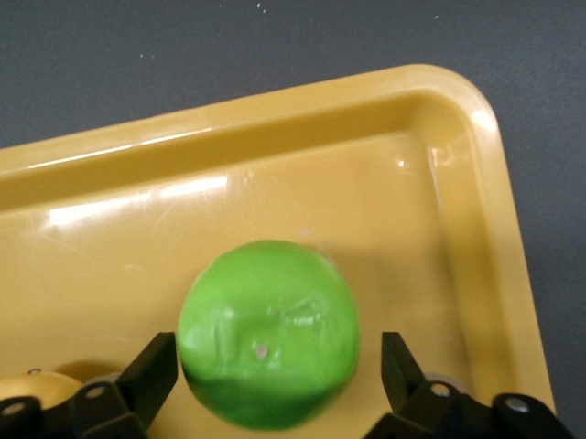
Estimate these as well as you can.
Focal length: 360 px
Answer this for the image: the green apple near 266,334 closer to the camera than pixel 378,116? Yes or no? Yes
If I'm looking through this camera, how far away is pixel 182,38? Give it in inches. 7.6 inches from the camera.
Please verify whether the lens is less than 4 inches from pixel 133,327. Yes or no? No
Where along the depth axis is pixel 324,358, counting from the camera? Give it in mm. It's 121 millimeters away.
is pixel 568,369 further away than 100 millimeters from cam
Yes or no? Yes
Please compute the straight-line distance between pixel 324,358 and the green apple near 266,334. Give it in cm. It's about 2.1 centimeters.
